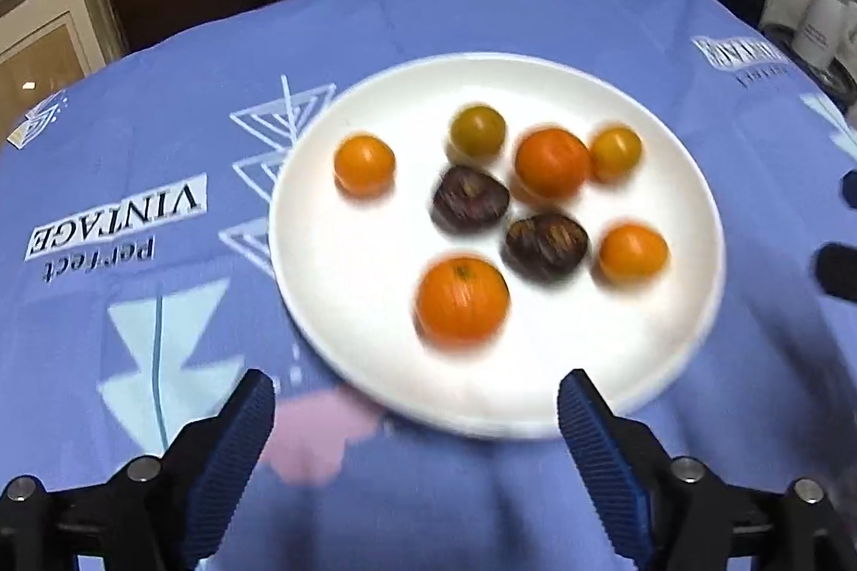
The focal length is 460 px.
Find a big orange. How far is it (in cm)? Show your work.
Location: (463, 303)
Edges: (413, 311), (509, 295)
Span in the image = √((509 − 413)² + (311 − 295)²) = 97 px
True span ≈ 4.4 cm
Depth = focal length × true span ÷ span in the image = 460 × 4.4 ÷ 97 = 20.9 cm
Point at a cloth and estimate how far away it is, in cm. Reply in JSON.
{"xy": [84, 337], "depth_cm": 23.6}
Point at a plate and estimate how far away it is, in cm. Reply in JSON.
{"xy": [684, 337], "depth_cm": 19.3}
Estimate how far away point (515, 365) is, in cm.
21.9
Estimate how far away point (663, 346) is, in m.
0.201
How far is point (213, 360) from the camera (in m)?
0.231
